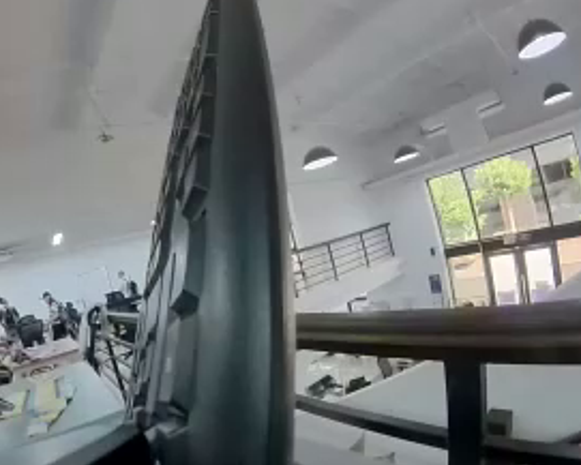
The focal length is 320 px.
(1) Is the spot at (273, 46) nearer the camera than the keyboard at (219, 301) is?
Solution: No
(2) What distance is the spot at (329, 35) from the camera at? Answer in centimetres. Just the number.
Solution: 386.5
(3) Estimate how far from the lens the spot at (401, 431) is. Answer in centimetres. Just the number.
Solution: 59.4
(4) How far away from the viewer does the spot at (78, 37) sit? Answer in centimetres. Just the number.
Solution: 228.4
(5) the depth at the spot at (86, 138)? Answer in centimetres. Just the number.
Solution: 376.2
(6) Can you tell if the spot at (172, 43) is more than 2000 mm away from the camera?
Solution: Yes
